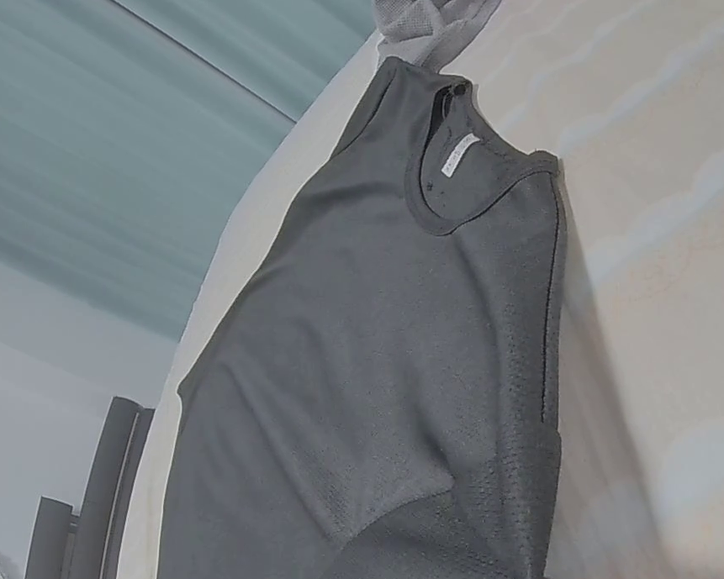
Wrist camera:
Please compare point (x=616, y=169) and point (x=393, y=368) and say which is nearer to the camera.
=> point (x=616, y=169)
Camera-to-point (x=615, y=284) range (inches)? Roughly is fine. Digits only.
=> 5
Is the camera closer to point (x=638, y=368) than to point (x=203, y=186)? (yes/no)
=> Yes
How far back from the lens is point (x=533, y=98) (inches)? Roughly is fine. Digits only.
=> 9
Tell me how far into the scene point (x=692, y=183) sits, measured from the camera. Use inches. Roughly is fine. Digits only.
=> 5
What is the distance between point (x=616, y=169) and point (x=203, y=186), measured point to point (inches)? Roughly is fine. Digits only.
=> 82
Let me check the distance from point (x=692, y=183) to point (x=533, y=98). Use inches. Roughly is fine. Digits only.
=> 6
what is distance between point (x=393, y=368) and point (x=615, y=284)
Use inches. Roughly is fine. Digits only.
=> 4
